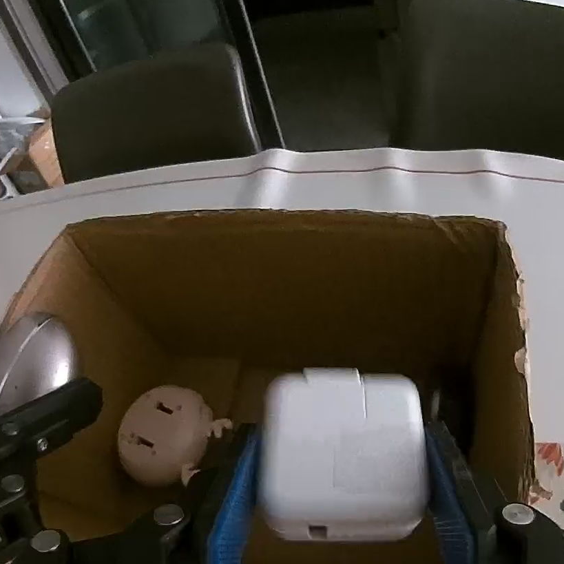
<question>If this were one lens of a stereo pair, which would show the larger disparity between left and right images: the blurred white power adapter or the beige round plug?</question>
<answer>the blurred white power adapter</answer>
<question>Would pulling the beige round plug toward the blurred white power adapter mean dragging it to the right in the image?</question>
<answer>yes</answer>
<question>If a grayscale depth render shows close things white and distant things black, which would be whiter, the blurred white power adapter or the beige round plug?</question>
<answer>the blurred white power adapter</answer>
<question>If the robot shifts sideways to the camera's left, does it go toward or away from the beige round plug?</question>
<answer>toward</answer>
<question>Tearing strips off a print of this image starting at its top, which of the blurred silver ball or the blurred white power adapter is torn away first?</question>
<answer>the blurred silver ball</answer>
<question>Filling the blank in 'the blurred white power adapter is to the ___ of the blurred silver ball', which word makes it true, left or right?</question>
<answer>right</answer>
